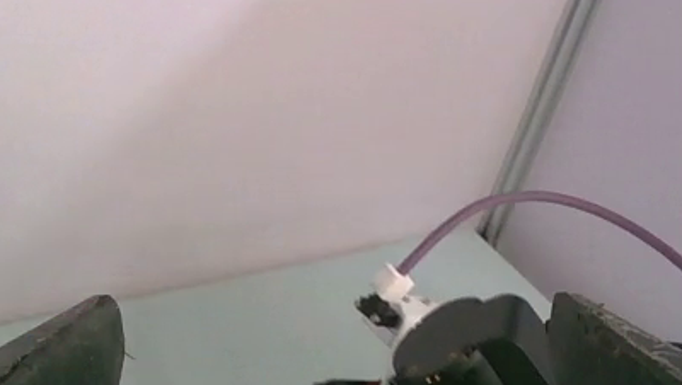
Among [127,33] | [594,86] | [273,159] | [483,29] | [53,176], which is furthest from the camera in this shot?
[594,86]

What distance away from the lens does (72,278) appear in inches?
31.31

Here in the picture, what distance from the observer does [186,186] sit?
0.806m

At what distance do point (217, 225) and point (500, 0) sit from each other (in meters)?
0.433

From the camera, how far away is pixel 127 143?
0.737 meters

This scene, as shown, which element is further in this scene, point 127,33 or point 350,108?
point 350,108

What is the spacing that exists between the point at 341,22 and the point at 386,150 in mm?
205

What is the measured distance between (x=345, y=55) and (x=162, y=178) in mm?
240

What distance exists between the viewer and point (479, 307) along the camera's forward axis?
347 millimetres

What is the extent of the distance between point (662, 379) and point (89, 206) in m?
0.726

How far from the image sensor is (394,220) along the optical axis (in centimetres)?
103.0

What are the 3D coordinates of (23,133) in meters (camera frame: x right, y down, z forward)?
(-0.292, -0.053, 0.674)

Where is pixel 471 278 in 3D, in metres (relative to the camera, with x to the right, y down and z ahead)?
(0.182, 0.122, 1.024)

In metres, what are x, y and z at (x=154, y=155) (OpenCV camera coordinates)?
(-0.194, -0.037, 0.762)

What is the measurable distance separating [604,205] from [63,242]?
0.680 m

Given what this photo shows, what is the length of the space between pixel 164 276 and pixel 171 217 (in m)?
0.089

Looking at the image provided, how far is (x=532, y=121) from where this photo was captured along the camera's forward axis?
1.041 m

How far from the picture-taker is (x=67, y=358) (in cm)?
11.8

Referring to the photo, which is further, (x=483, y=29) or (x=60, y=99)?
(x=483, y=29)

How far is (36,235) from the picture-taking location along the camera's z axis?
0.744 m

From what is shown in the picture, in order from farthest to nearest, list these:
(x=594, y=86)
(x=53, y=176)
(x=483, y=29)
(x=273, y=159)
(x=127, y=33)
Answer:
(x=594, y=86)
(x=483, y=29)
(x=273, y=159)
(x=53, y=176)
(x=127, y=33)

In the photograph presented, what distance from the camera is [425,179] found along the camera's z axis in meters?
1.013
